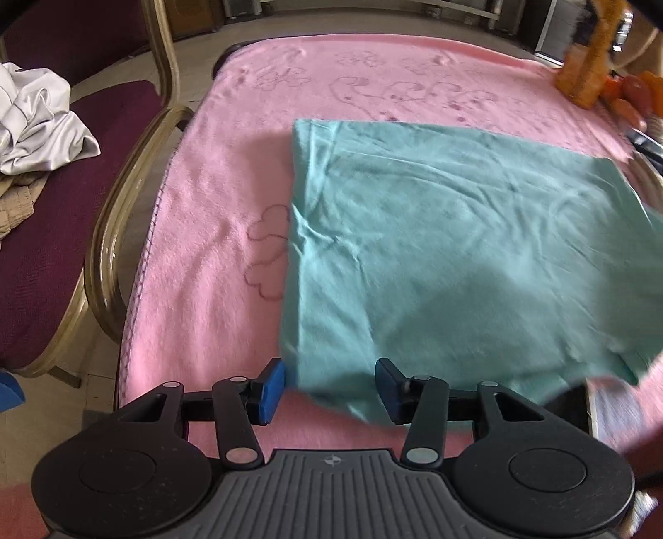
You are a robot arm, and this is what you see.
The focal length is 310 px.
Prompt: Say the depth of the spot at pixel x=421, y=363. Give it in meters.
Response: ~0.170 m

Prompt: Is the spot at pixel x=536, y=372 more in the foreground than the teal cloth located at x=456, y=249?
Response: yes

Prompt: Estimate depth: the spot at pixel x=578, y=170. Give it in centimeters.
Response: ~25.1 cm

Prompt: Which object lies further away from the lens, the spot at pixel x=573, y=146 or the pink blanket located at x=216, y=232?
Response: the spot at pixel x=573, y=146

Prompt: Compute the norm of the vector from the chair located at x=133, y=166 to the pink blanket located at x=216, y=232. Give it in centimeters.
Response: ~12.9 cm

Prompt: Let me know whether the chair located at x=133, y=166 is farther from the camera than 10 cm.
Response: yes

